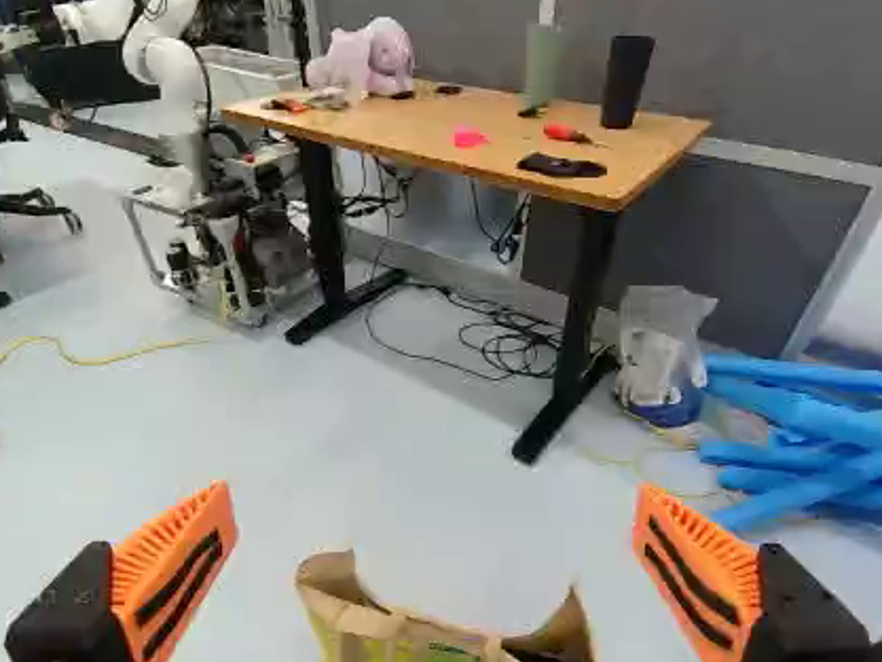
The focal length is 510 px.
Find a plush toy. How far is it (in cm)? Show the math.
Pixel: (366, 62)
Opposite edges: (308, 70), (410, 51)
Apparent size = √((410 − 308)² + (70 − 51)²) = 104 px
True size ≈ 25.6 cm
Depth = focal length × true size / apparent size = 510 × 25.6 / 104 = 125.5 cm
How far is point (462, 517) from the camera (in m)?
1.18
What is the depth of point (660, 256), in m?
1.43
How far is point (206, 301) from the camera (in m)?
1.80
